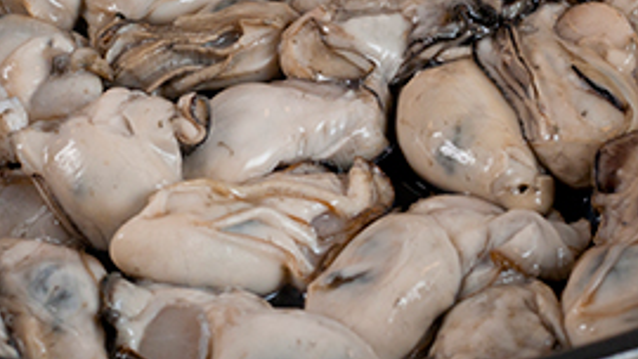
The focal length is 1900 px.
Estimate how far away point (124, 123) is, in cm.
38.3
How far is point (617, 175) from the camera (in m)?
0.379
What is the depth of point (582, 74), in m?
0.393
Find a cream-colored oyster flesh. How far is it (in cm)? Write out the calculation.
Position in the image: (249, 227)
Endpoints: (109, 253), (393, 199)
Size in the image = √((393 - 109)² + (253 - 199)²) = 289 px
Real size ≈ 5.6 cm
Depth = focal length × real size / size in the image = 1900 × 5.6 / 289 = 36.8 cm
